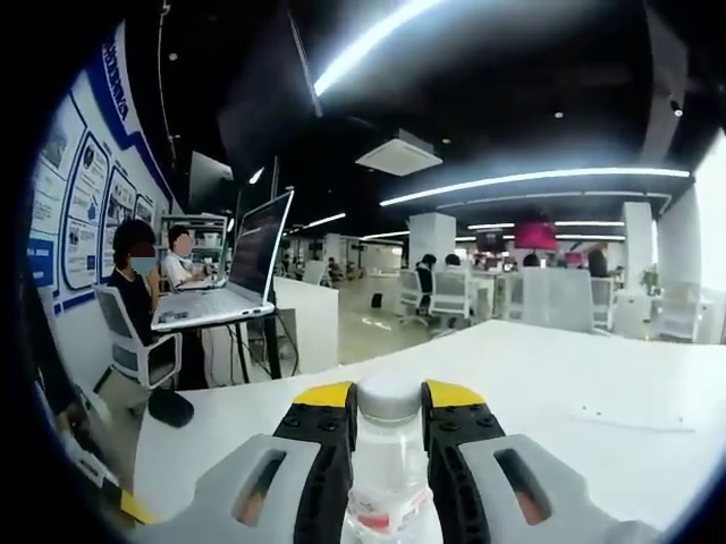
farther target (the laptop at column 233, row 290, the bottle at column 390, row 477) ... The laptop.
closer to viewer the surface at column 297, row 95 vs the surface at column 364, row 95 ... The surface at column 297, row 95.
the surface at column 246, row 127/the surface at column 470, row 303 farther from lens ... The surface at column 470, row 303.
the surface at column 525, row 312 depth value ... 114 centimetres.
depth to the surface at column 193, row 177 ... 89 centimetres.
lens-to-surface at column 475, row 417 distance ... 7 centimetres.
